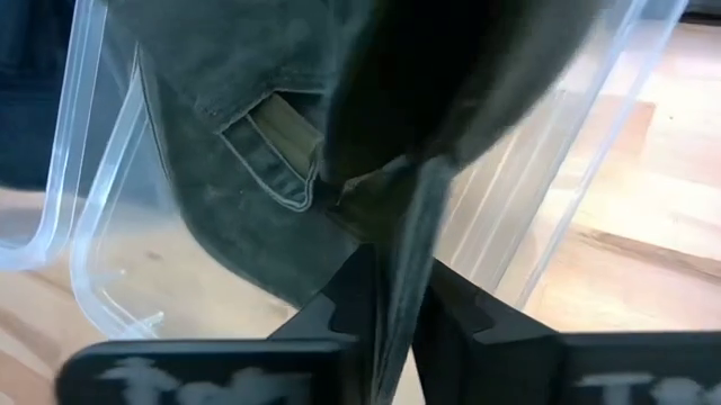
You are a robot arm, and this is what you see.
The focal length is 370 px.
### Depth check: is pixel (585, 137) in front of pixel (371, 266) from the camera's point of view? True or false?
False

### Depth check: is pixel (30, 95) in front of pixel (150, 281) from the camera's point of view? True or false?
True

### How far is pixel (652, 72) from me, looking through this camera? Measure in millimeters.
236 millimetres

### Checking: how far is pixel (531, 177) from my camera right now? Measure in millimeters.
255 millimetres

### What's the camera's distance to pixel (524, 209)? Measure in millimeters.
256 millimetres

